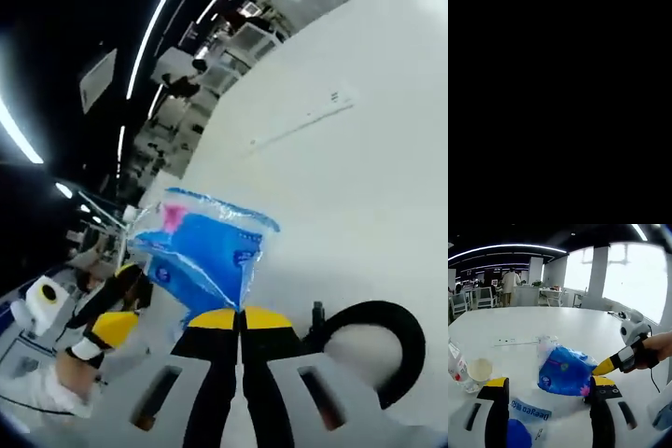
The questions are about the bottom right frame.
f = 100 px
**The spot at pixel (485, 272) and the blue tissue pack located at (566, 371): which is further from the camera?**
The spot at pixel (485, 272) is the more distant one.

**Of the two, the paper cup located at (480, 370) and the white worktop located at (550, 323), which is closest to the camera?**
Pretty sure it's the paper cup.

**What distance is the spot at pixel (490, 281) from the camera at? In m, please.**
Its depth is about 1.931 m.

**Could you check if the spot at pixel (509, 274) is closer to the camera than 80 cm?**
No

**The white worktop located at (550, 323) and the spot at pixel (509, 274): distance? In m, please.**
That's roughly 2.319 m.

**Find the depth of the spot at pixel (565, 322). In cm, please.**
Approximately 67.3 cm.

